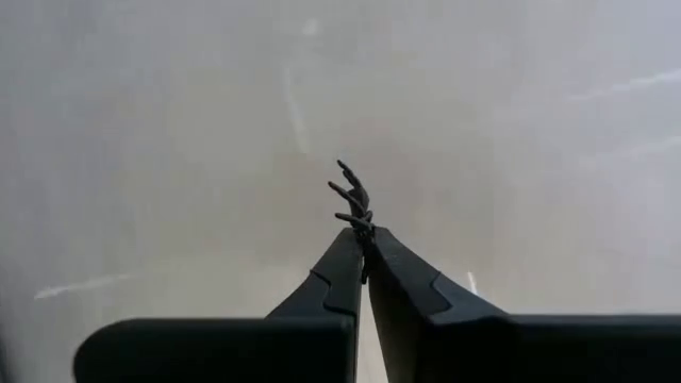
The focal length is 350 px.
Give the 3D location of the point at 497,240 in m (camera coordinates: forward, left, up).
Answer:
(0.149, -0.068, -0.021)

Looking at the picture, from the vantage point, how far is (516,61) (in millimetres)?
145

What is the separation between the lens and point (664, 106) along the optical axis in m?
0.14

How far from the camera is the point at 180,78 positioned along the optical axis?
155mm

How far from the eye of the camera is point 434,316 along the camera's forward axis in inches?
2.34

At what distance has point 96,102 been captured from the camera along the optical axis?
0.16 metres

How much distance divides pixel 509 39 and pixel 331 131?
0.08 metres

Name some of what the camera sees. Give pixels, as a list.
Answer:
- small black plastic spider [353, 199]

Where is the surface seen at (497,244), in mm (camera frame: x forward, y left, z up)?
(149, -68, -23)

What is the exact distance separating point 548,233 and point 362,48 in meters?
0.11

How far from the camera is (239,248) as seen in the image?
156mm

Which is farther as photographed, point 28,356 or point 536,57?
point 28,356

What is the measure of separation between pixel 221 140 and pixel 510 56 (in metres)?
0.13

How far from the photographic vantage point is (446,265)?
15.0cm

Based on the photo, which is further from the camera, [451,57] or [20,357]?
[20,357]

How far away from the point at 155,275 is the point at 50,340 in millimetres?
64

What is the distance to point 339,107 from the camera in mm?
150
